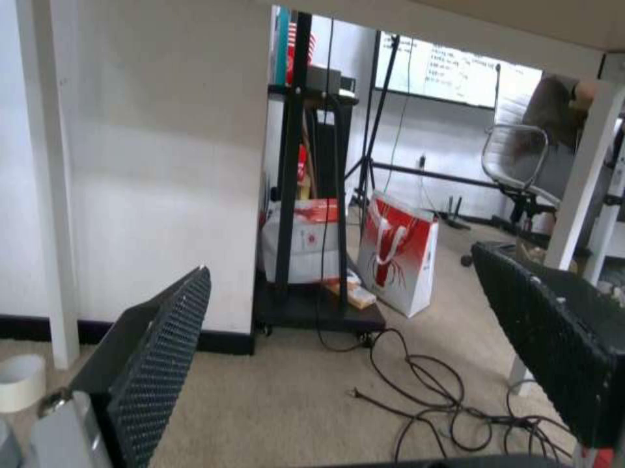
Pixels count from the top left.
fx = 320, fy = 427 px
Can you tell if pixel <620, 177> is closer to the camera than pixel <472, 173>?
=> yes
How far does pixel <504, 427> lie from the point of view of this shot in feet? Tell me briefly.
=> Around 2.6 feet.
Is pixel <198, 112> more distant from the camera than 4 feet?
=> no
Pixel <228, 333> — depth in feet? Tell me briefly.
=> Looks like 2.8 feet.
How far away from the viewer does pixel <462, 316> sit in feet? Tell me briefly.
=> 4.3 feet or so.
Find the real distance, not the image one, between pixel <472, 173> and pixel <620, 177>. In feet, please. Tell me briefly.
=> About 6.0 feet, straight-line.
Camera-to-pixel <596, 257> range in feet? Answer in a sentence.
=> It's about 4.3 feet away.
